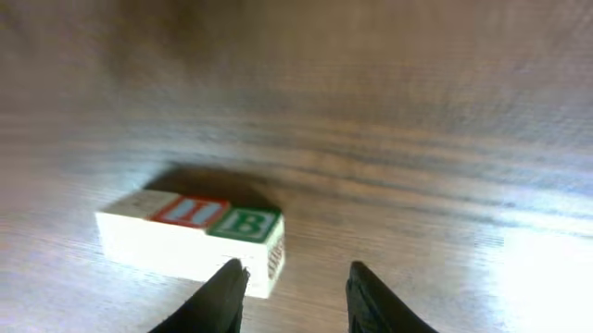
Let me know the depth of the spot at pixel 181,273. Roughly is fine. About 148 millimeters.
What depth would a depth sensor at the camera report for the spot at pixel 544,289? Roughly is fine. 134 millimeters, roughly.
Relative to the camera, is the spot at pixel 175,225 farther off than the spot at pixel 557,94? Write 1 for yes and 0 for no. 1
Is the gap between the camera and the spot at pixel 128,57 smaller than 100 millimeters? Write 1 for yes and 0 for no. 0
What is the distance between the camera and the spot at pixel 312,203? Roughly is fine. Looks like 151 millimeters.
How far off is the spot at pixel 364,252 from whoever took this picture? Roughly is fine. The spot at pixel 364,252 sits about 153 millimeters away.
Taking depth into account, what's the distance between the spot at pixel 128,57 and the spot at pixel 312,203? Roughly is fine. Looks like 118 millimeters.
